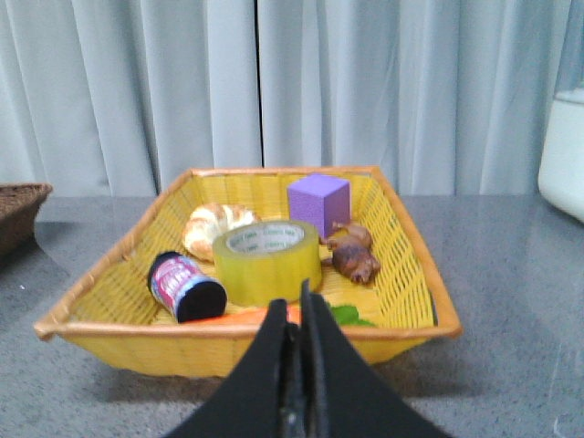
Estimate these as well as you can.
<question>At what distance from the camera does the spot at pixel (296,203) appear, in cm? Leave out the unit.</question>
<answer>58.1</answer>
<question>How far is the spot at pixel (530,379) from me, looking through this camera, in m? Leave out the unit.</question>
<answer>0.338</answer>
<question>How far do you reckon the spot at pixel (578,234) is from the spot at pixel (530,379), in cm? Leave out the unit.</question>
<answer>34.2</answer>
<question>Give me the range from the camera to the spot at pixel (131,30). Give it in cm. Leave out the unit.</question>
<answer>74.7</answer>
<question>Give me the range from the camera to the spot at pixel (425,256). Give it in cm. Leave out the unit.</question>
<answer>38.7</answer>
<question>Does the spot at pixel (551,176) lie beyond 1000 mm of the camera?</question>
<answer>nope</answer>
